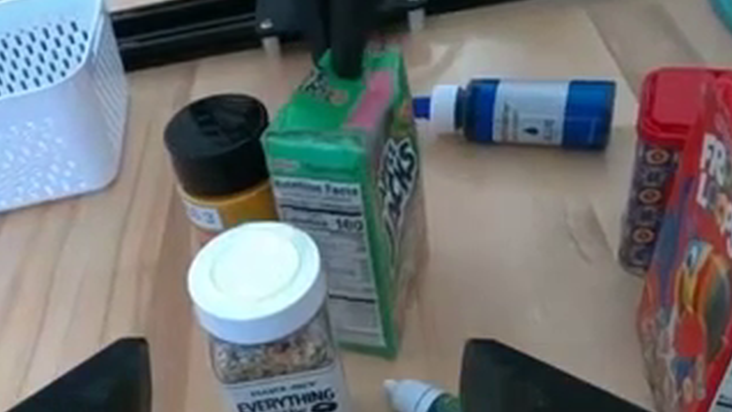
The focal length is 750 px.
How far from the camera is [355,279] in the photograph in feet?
0.997

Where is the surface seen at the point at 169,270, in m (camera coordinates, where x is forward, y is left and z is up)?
(0.401, 0.109, -0.036)

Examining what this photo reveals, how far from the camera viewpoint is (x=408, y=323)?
35.4 centimetres

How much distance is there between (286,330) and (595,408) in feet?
0.518

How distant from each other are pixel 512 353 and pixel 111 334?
0.312 meters

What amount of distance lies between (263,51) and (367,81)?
0.289 m

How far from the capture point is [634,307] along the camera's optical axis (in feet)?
1.145

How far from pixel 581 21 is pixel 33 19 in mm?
385

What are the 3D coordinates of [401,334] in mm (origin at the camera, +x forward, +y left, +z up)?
(346, -15, -59)

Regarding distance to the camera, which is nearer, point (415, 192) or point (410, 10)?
point (415, 192)

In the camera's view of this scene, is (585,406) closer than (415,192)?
Yes

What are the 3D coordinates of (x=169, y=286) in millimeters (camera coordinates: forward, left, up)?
(391, 107, -44)

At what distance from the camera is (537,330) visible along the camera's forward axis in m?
0.344

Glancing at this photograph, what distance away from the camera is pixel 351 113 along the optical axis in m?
0.277

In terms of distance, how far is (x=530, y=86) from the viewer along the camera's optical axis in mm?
429

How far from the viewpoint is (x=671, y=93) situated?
325 millimetres

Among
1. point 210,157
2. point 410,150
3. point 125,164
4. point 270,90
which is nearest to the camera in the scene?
point 210,157

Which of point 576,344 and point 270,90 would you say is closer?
point 576,344

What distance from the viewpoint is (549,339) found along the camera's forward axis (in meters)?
0.340

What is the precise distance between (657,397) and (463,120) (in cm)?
18.8

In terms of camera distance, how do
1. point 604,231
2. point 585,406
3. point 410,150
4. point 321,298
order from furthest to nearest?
1. point 604,231
2. point 410,150
3. point 321,298
4. point 585,406

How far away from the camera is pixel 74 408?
0.251 feet

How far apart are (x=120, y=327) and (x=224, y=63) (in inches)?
10.17
